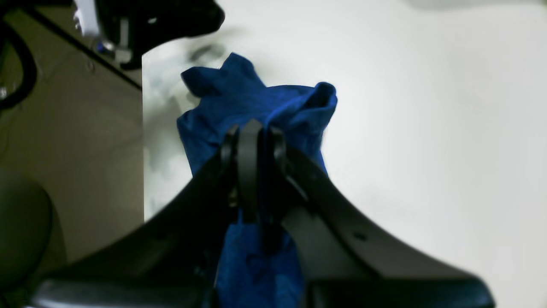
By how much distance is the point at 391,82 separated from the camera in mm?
228

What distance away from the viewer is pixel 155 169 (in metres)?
0.255

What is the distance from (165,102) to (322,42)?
188mm

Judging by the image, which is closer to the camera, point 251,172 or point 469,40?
point 251,172

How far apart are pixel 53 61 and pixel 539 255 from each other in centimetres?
197.5

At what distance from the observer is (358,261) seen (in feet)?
0.166

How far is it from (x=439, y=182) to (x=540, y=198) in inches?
3.02

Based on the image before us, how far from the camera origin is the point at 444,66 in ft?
0.726

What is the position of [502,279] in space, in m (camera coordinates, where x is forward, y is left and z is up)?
(0.183, -0.182, -0.099)

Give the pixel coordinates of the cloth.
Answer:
(257,102)

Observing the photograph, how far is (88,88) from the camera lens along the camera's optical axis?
1.244 meters

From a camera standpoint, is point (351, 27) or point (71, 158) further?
point (71, 158)

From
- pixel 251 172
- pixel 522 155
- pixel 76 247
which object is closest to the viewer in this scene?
pixel 251 172

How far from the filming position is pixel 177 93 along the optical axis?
269 millimetres

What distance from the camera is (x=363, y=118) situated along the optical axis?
8.88 inches

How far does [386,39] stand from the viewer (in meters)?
0.236

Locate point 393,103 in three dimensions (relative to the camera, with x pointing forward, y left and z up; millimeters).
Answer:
(223, -114, 49)

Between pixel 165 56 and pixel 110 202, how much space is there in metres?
1.103
